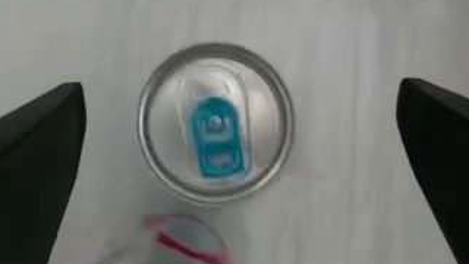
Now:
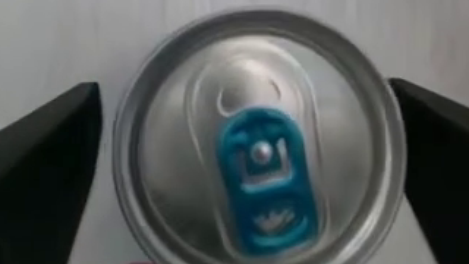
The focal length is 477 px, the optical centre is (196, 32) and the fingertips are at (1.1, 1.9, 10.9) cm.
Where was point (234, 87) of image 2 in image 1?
[203, 85]
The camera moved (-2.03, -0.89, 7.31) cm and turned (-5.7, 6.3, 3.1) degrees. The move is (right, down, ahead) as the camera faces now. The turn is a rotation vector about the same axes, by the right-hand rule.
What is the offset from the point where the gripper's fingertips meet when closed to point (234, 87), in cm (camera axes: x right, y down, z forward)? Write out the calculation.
Same point in image 1: (203, 85)
Lens distortion: small
With the camera's turn undone = (203, 85) rotated by (5.7, -6.3, -3.1) degrees = (152, 38)
Disparity in x = 152 - 234 = -82 px
Pixels from centre = 152 - 196 = -44 px
Depth = (focal length * move right - pixels from centre * move ahead) / disparity = (477 * (-2.03) - (-44) * 7.31) / (-82) = (-968.31 - (-321.64)) / (-82) = -646.67 / (-82) = 7.9 cm
Right of the camera = (x - centre x) * depth / focal length = (234 - 196) * 7.9 / 477 = 0.6 cm
Down from the camera = (y - centre y) * depth / focal length = (87 - 32) * 7.9 / 477 = 0.9 cm
Offset = (right, down, depth) - fingertips = (0.6, 0.9, 7.9) - (1.1, 1.9, 10.9) = (-0.5, -1.0, -3.0) cm
Between the fingers? no
